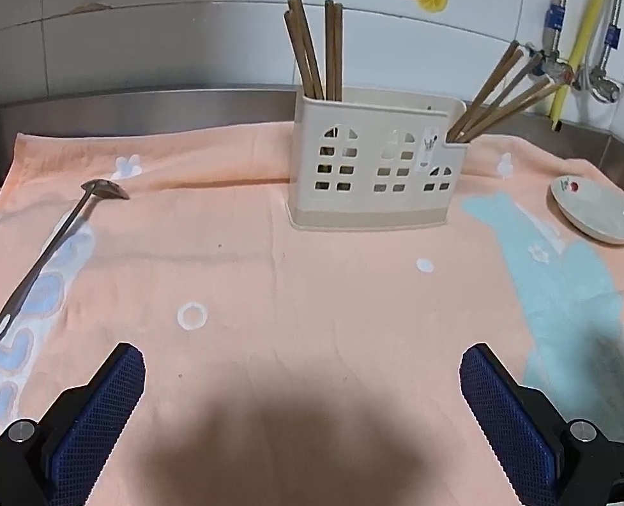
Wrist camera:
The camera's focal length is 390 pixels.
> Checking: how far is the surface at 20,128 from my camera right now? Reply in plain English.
15.3 in.
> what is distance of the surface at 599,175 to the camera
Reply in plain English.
It's about 22.2 in away.
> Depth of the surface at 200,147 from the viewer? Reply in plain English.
Depth: 17.9 in.
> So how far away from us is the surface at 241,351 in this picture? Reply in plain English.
11.2 in, roughly.
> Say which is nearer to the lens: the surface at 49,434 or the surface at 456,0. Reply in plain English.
The surface at 49,434 sits closer.
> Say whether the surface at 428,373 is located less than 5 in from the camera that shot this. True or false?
false
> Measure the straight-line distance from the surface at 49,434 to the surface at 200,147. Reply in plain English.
My estimate is 17.1 in.
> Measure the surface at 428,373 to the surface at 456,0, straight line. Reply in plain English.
About 18.4 in.
